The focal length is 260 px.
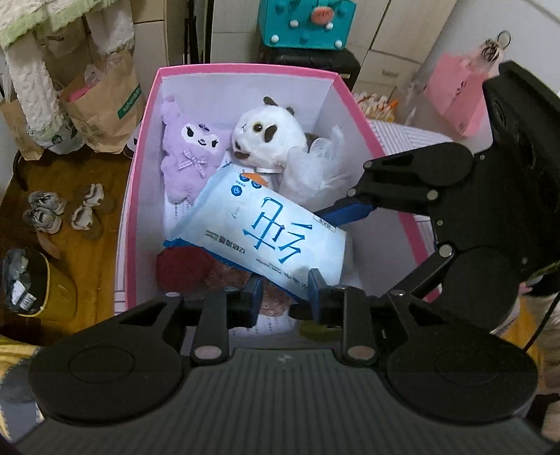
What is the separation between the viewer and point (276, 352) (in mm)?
59

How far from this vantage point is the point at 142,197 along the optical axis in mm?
167

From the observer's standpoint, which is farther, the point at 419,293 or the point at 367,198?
the point at 367,198

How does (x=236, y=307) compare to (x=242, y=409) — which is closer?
(x=242, y=409)

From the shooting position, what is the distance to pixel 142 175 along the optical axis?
17.0 centimetres

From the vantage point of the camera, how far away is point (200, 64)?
0.732ft

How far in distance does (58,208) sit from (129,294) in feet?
3.53

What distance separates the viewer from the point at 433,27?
0.78 meters

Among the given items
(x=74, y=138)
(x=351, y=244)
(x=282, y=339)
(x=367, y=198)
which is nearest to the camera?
(x=367, y=198)

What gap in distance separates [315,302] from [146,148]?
0.553 ft

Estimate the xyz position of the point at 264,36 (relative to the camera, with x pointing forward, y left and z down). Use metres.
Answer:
(0.660, 0.051, -0.553)

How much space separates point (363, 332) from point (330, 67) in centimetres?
87.9

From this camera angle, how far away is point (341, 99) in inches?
10.25

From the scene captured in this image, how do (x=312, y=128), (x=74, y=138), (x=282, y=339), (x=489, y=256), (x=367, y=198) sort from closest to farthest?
(x=489, y=256), (x=367, y=198), (x=282, y=339), (x=312, y=128), (x=74, y=138)

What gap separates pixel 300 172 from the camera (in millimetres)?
240

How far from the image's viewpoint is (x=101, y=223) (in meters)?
0.85

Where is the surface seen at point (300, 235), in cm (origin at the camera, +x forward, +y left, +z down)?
(17.2, -1.2, 1.2)

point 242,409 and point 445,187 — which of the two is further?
point 445,187

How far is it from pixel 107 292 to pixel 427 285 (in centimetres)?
95.9

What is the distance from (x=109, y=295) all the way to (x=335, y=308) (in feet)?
3.02

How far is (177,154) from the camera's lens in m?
0.25

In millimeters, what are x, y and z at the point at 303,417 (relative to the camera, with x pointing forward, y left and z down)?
(38, -4, 37)

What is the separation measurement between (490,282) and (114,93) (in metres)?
1.00
